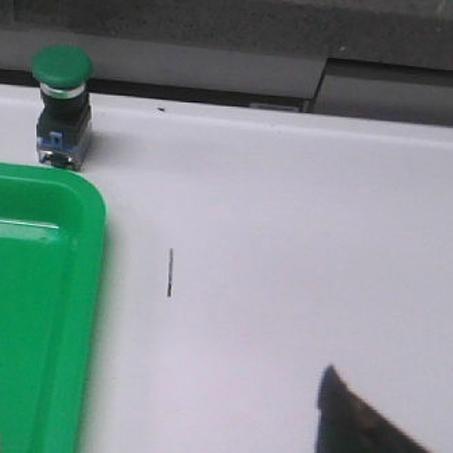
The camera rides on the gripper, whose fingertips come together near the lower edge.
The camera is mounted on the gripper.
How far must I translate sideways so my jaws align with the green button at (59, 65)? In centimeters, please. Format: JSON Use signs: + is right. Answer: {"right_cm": -5.5}
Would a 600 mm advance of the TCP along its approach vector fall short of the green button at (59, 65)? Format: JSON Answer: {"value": false}
